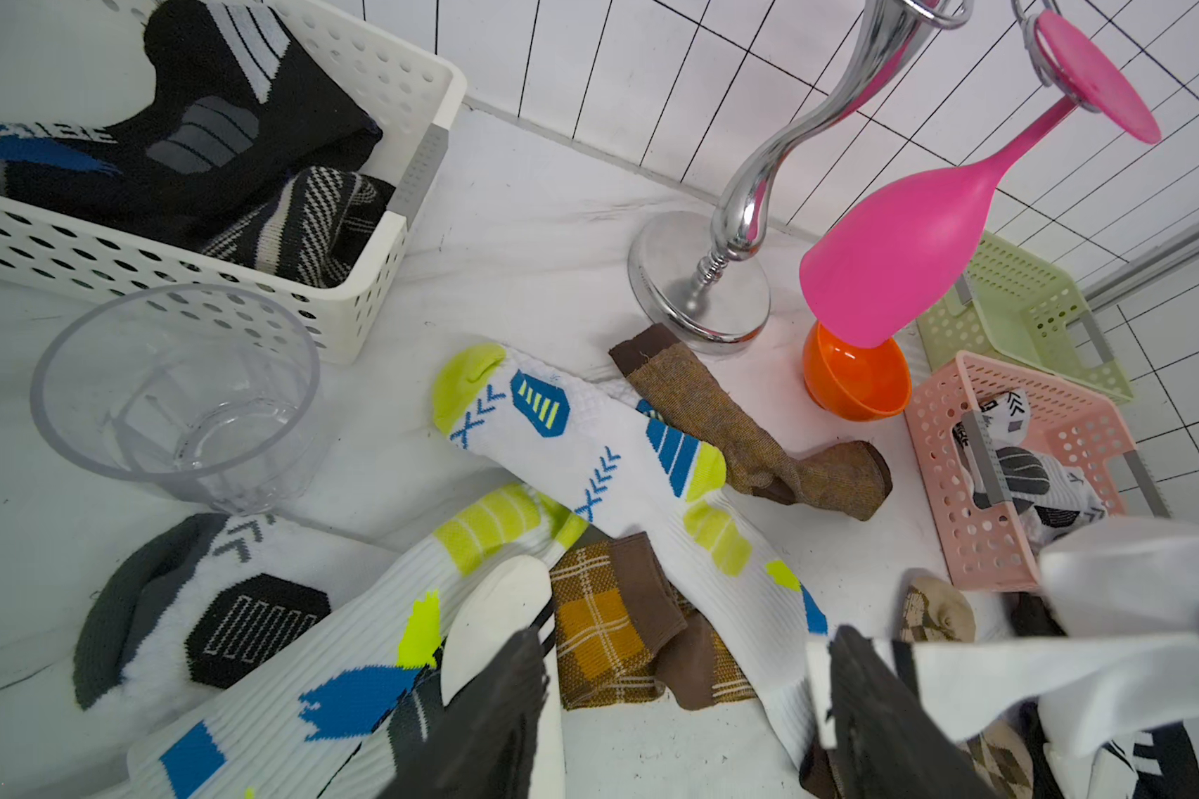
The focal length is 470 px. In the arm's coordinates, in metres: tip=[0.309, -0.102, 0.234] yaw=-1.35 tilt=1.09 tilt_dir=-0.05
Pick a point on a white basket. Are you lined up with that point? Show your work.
White basket: at (380, 261)
Going straight down, the gripper lands at: (492, 675)
Offset right in the image ≈ -0.102 m
Offset up in the image ≈ 0.171 m
Image right, in the arm's axes = (cos(yaw), sin(yaw)) = (cos(-1.35), sin(-1.35)) = (0.219, -0.976)
Image up, in the arm's axes = (-sin(yaw), cos(yaw)) = (0.976, 0.219)
Move = offset right × image right + offset up × image up = -0.102 × (0.219, -0.976) + 0.171 × (0.976, 0.219) = (0.145, 0.137) m
New position = tip + move = (0.309, -0.102) + (0.145, 0.137) = (0.454, 0.035) m
Length of the move = √(0.145² + 0.137²) = 0.199 m
Lined up (within 0.02 m)? 0.199 ≥ 0.02, so no
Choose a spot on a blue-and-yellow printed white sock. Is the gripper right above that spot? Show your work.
Blue-and-yellow printed white sock: at (600, 451)
Going straight down, the gripper lands at: (492, 675)
Offset right in the image ≈ 0.043 m
Offset up in the image ≈ 0.119 m
Image right, in the arm's axes = (cos(yaw), sin(yaw)) = (cos(-1.35), sin(-1.35)) = (0.219, -0.976)
Image up, in the arm's axes = (-sin(yaw), cos(yaw)) = (0.976, 0.219)
Move = offset right × image right + offset up × image up = 0.043 × (0.219, -0.976) + 0.119 × (0.976, 0.219) = (0.126, -0.016) m
New position = tip + move = (0.309, -0.102) + (0.126, -0.016) = (0.435, -0.118) m
Length of the move = √(0.126² + (-0.016)²) = 0.127 m
Lined up (within 0.02 m)? 0.127 ≥ 0.02, so no
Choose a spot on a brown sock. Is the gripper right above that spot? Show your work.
Brown sock: at (747, 429)
Going straight down, the gripper lands at: (492, 675)
Offset right in the image ≈ 0.154 m
Offset up in the image ≈ 0.152 m
Image right, in the arm's axes = (cos(yaw), sin(yaw)) = (cos(-1.35), sin(-1.35)) = (0.219, -0.976)
Image up, in the arm's axes = (-sin(yaw), cos(yaw)) = (0.976, 0.219)
Move = offset right × image right + offset up × image up = 0.154 × (0.219, -0.976) + 0.152 × (0.976, 0.219) = (0.182, -0.117) m
New position = tip + move = (0.309, -0.102) + (0.182, -0.117) = (0.491, -0.219) m
Length of the move = √(0.182² + (-0.117)²) = 0.216 m
Lined up (within 0.02 m)? 0.216 ≥ 0.02, so no
